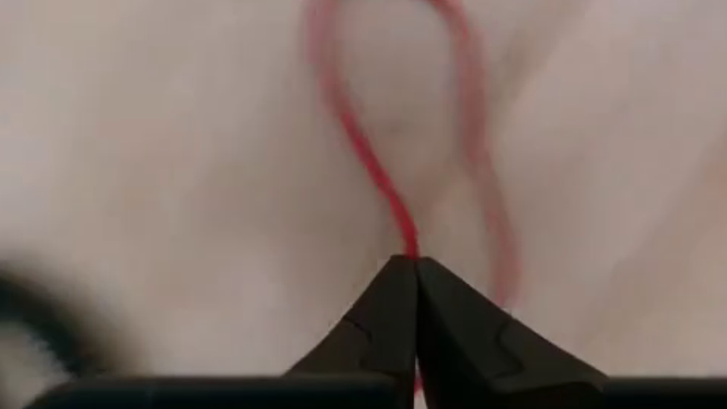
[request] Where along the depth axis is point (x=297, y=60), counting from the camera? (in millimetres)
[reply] 106
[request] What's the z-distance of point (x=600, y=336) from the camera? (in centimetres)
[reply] 12.1
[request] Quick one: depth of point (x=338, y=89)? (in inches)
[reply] 4.2
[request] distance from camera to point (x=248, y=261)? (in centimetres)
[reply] 11.4
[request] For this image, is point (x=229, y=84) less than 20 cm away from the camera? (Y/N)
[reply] Y
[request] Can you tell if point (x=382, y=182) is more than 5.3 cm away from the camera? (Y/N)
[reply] Y
